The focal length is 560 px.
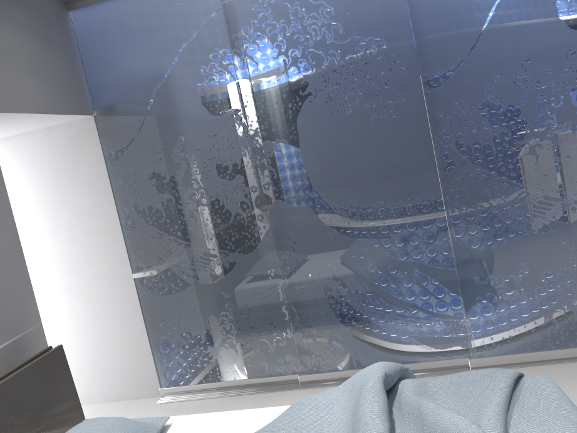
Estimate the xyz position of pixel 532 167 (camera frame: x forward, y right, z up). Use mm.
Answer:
(3081, 1355, 271)

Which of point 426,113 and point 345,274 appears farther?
point 345,274

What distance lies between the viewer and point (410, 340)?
342 cm

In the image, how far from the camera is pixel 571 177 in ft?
9.99

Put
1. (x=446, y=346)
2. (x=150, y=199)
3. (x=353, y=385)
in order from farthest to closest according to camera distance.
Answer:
(x=150, y=199)
(x=446, y=346)
(x=353, y=385)

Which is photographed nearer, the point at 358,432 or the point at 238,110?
the point at 358,432

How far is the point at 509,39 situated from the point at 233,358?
257 cm

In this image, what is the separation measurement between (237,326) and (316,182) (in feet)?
3.63

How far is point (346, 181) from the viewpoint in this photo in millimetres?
3346

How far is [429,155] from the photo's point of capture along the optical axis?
3215 mm

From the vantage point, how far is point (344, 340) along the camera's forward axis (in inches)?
138

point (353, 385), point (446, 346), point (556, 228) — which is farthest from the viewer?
point (446, 346)

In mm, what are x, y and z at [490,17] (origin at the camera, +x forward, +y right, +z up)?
(3001, 1098, 1078)

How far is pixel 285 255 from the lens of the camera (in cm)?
351

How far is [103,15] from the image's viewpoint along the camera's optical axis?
3.54 meters

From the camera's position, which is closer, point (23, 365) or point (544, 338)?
point (23, 365)

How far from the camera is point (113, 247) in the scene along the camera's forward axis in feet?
12.5

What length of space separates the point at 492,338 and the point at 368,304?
29.3 inches

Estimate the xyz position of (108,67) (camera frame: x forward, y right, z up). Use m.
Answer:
(3.59, -1.17, 0.97)

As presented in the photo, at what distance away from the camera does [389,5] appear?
3127 millimetres

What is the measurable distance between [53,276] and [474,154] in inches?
116

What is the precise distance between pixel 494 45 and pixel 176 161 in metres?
2.02

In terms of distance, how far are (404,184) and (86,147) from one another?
6.96 ft
